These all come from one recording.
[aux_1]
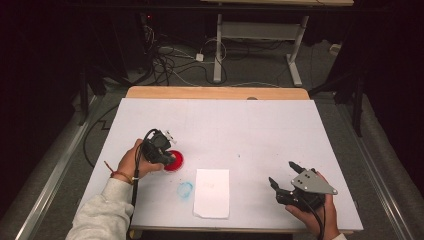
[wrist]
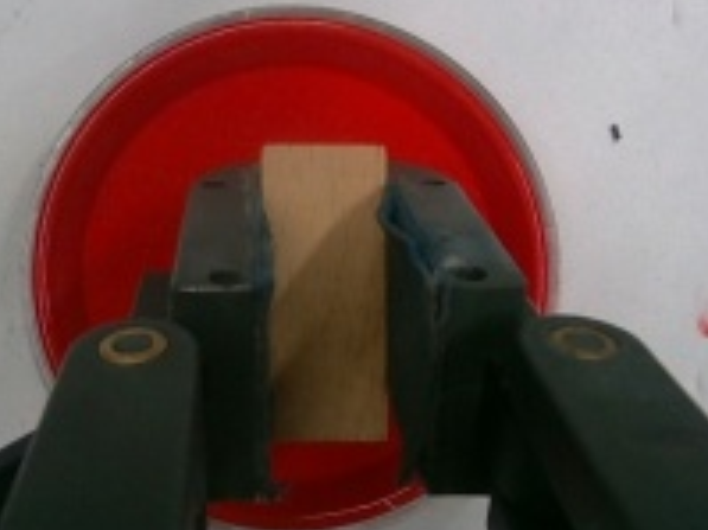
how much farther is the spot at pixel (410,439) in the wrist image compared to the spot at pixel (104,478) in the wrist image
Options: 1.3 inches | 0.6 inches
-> 1.3 inches
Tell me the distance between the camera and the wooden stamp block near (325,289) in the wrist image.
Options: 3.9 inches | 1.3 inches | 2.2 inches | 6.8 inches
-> 3.9 inches
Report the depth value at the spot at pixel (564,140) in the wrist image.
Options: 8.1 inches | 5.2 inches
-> 5.2 inches
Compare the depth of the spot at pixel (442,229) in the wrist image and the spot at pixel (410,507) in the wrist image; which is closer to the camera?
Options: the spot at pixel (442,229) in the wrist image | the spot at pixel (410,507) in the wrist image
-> the spot at pixel (442,229) in the wrist image
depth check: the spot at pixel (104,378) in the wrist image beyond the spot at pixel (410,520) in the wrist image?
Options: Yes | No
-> No
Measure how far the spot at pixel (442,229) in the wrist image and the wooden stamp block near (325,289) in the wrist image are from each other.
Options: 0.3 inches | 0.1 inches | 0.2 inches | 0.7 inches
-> 0.7 inches
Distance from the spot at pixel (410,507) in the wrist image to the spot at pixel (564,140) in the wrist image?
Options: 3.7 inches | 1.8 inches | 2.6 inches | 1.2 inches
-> 2.6 inches
